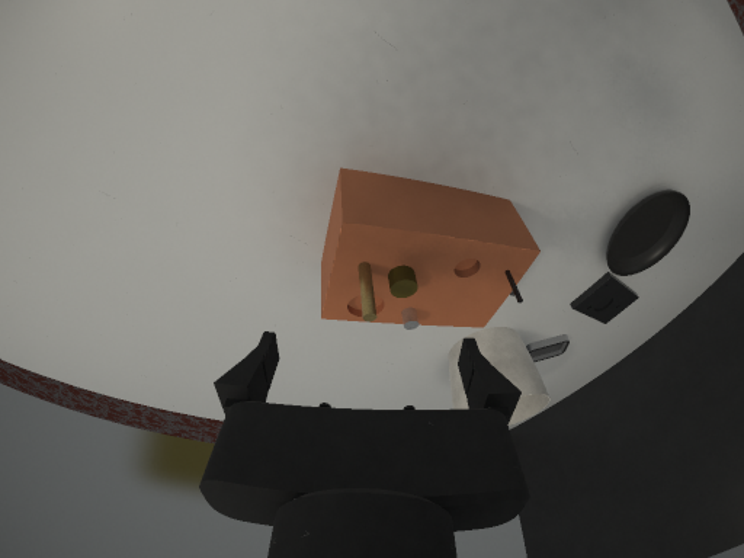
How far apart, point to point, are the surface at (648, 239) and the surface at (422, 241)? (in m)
0.40 metres
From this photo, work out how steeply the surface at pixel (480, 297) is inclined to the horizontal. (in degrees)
0 degrees
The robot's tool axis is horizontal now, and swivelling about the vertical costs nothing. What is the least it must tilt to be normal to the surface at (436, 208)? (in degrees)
0 degrees
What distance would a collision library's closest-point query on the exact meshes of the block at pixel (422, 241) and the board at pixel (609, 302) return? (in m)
0.22 metres
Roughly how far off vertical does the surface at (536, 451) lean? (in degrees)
0 degrees
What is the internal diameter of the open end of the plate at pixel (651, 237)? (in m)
0.15 metres
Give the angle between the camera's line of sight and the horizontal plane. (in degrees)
42 degrees
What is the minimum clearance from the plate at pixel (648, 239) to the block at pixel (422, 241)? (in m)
0.17 metres
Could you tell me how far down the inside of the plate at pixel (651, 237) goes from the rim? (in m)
0.02 metres
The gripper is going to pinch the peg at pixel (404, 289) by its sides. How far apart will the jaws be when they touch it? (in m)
0.02 metres
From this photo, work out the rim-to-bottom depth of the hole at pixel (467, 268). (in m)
0.01 metres
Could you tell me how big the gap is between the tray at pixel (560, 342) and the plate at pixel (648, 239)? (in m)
0.18 metres
